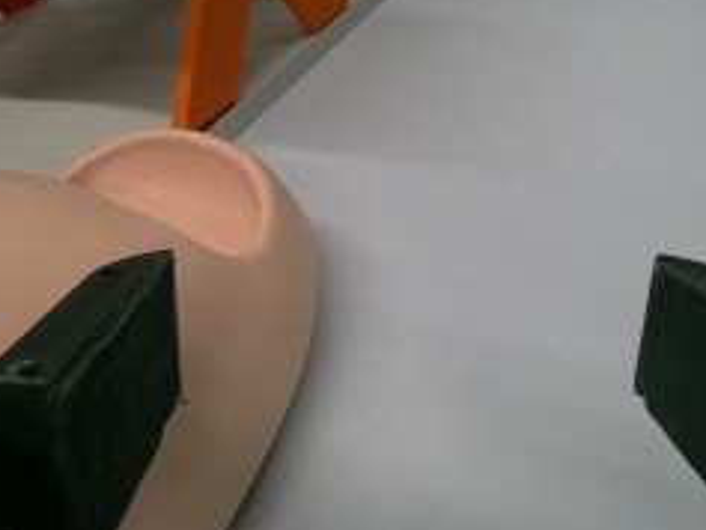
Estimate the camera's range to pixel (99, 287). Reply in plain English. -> The distance between the lens and pixel (99, 287) is 8.4 cm.
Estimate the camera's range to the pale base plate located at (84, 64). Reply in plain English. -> The distance between the lens and the pale base plate located at (84, 64) is 34.1 cm.
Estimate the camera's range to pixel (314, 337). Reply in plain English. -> The distance between the lens and pixel (314, 337) is 18.7 cm.
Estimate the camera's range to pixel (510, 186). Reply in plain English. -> The distance between the lens and pixel (510, 186) is 22.7 cm.
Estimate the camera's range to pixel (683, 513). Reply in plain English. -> The distance between the lens and pixel (683, 513) is 13.6 cm.
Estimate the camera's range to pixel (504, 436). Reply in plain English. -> The distance between the lens and pixel (504, 436) is 15.5 cm.
